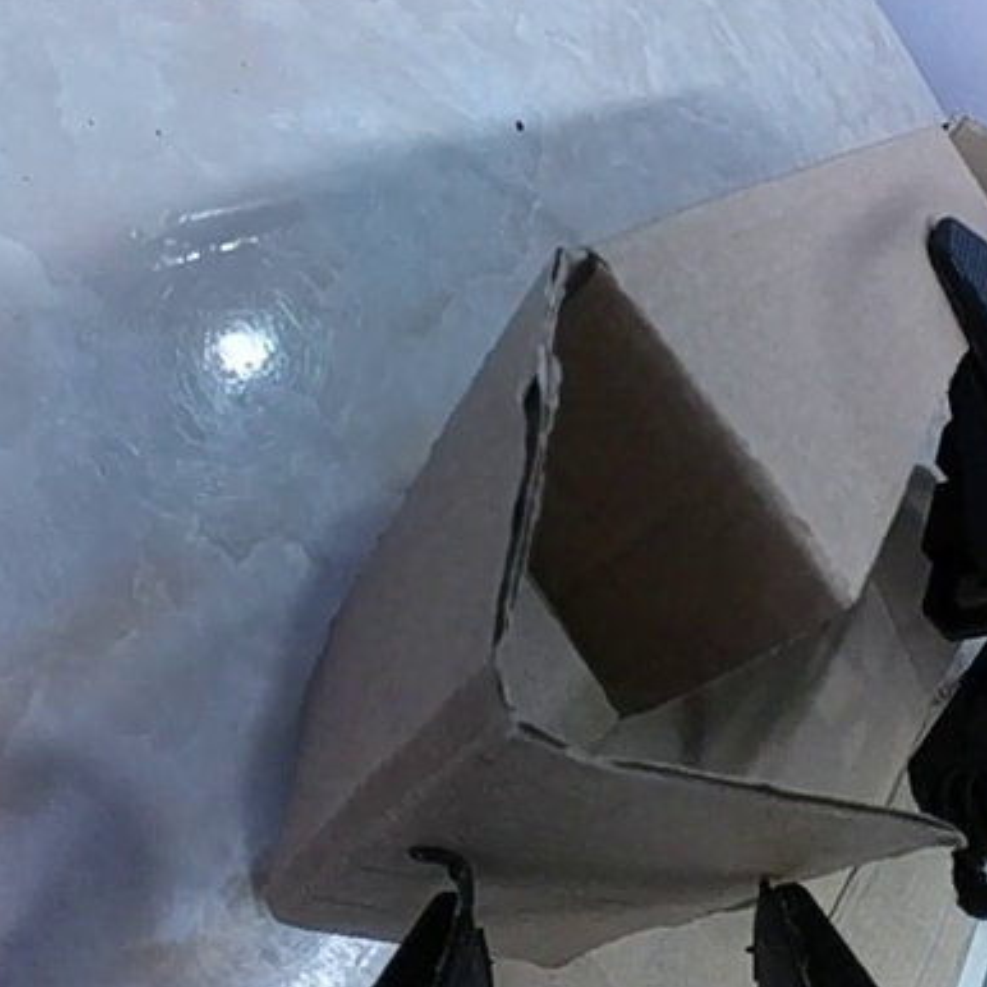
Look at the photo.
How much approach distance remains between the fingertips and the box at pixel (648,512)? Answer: 38 mm or so.
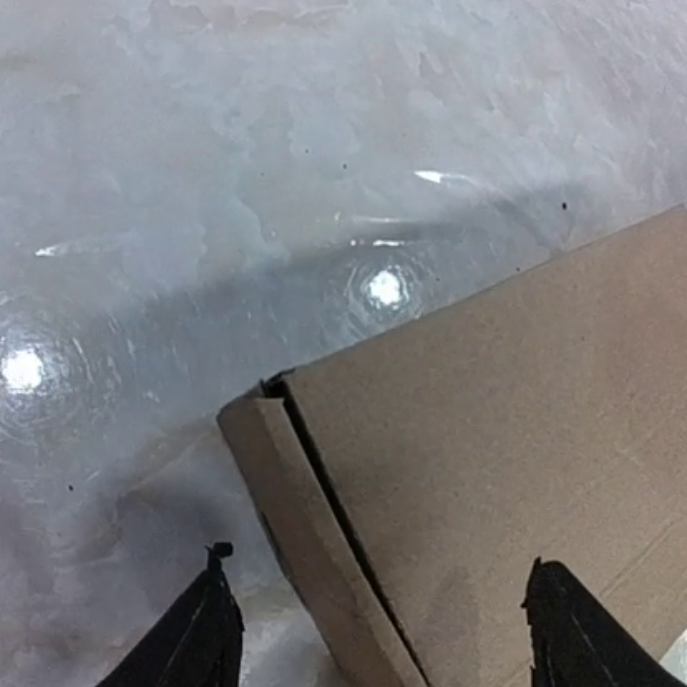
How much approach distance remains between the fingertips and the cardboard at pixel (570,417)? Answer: 56 mm or so.
